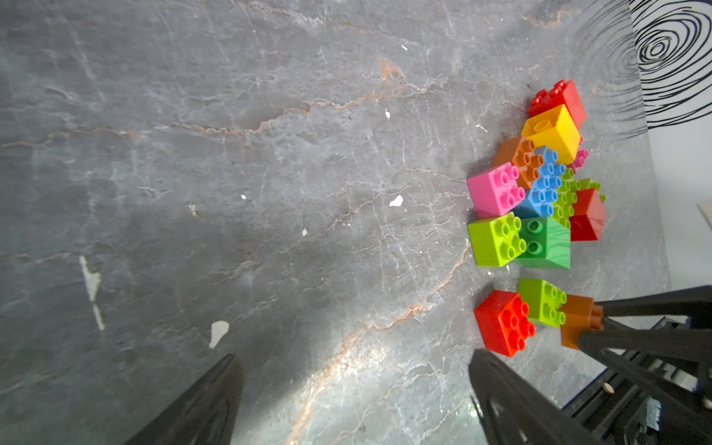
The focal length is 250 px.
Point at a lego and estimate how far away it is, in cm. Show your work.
Location: (500, 314)
Endpoints: (480, 331), (526, 316)
Span in pixels = √((526 - 480)² + (331 - 316)²) = 48 px
Real span ≈ 3.6 cm
Depth = focal length · real span / span in pixels = 250 · 3.6 / 48 = 18.8 cm
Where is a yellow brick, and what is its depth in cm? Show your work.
Location: (550, 128)
Endpoints: (540, 113), (566, 164)
Span in pixels = √((566 - 540)² + (164 - 113)²) = 57 px
Real span ≈ 5.1 cm
Depth = focal length · real span / span in pixels = 250 · 5.1 / 57 = 22.4 cm
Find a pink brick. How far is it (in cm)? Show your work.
Location: (495, 192)
Endpoints: (489, 169), (505, 213)
Span in pixels = √((505 - 489)² + (213 - 169)²) = 47 px
Real span ≈ 3.4 cm
Depth = focal length · real span / span in pixels = 250 · 3.4 / 47 = 18.1 cm
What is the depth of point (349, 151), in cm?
14.7
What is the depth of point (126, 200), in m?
0.096
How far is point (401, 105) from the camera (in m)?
0.171
